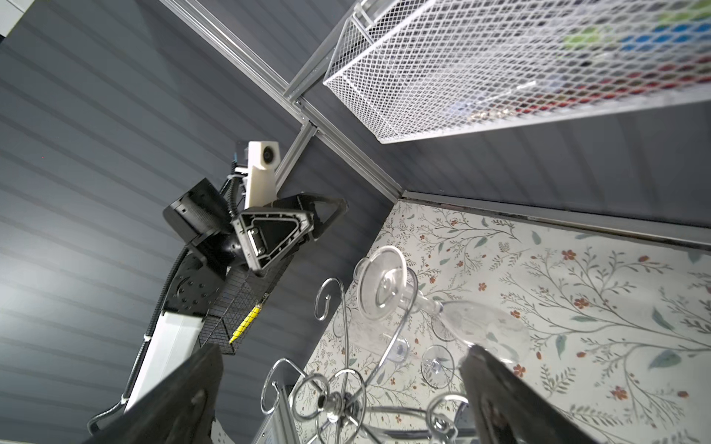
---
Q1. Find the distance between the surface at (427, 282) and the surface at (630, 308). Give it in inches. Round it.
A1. Going straight from the surface at (427, 282) to the surface at (630, 308) covers 13 inches.

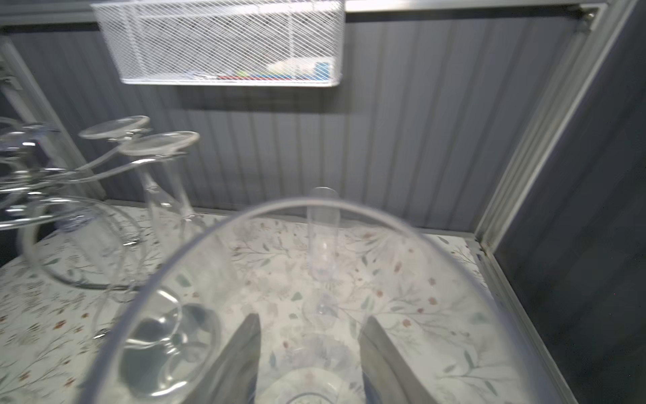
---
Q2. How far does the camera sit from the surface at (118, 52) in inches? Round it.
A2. From where the picture was taken, the surface at (118, 52) is about 15 inches away.

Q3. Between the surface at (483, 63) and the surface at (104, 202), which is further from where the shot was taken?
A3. Of the pair the surface at (104, 202) and the surface at (483, 63), the one farther out is the surface at (104, 202).

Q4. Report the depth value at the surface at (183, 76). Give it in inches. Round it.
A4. The range from the camera to the surface at (183, 76) is 15 inches.

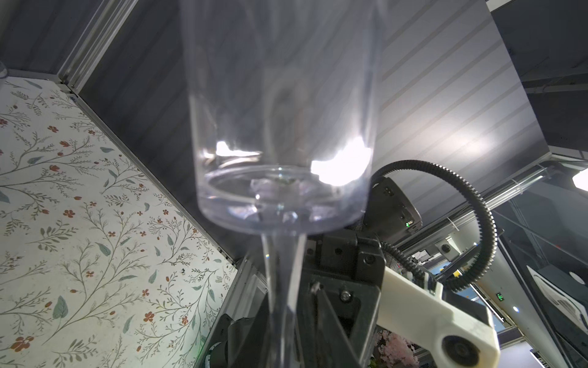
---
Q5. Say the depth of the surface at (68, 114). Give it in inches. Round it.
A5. Measured from the camera, the surface at (68, 114) is 20 inches away.

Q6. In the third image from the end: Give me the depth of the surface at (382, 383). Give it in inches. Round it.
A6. The camera is separated from the surface at (382, 383) by 22 inches.

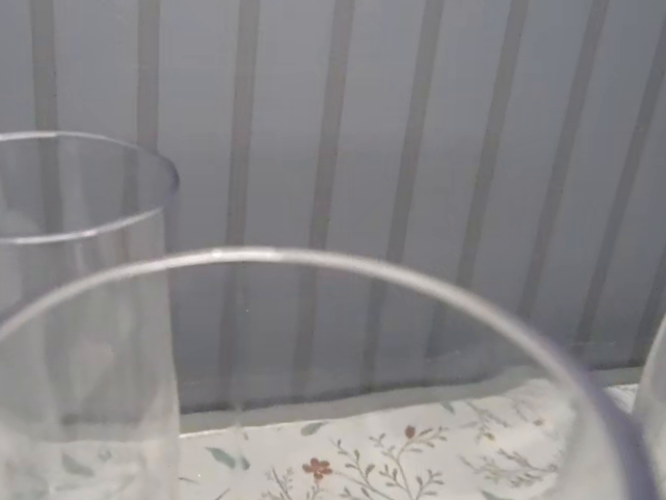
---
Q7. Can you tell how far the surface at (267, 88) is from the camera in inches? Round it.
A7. The depth of the surface at (267, 88) is 16 inches.

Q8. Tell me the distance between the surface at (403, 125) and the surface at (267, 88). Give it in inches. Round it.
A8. The direct distance between the surface at (403, 125) and the surface at (267, 88) works out to 4 inches.

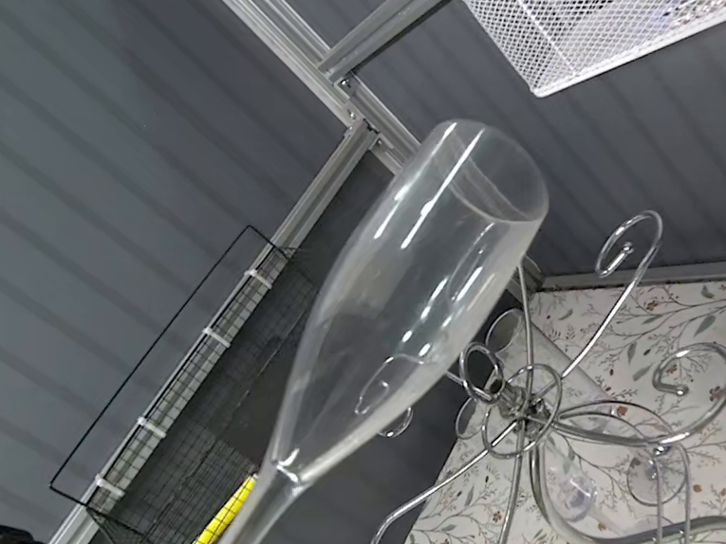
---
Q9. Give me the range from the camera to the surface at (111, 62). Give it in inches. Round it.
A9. The z-distance from the camera to the surface at (111, 62) is 33 inches.

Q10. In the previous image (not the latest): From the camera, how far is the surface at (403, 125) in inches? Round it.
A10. Seen from the camera, the surface at (403, 125) lies at a depth of 18 inches.

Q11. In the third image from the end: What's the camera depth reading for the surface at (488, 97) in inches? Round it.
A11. From where the picture was taken, the surface at (488, 97) is about 21 inches away.

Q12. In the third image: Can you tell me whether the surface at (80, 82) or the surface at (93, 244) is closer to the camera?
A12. Of the surface at (93, 244) and the surface at (80, 82), the one nearer the lens is the surface at (93, 244).

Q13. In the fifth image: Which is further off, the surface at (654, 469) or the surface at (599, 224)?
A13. Given the surface at (654, 469) and the surface at (599, 224), the farther one from the lens is the surface at (599, 224).

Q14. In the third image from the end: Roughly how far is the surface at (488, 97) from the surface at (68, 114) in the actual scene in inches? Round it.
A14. A straight line from the surface at (488, 97) to the surface at (68, 114) would be 42 inches long.

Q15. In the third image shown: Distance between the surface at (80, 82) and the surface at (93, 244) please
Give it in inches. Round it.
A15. The actual distance between the surface at (80, 82) and the surface at (93, 244) is close to 20 inches.

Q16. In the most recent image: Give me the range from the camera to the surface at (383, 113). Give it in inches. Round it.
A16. The surface at (383, 113) lies at roughly 38 inches from the camera.

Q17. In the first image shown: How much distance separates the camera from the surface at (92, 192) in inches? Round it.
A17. In camera coordinates, the surface at (92, 192) has a depth of 22 inches.

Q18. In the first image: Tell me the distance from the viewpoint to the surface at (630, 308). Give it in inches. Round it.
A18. Relative to the camera, the surface at (630, 308) sits at a depth of 13 inches.

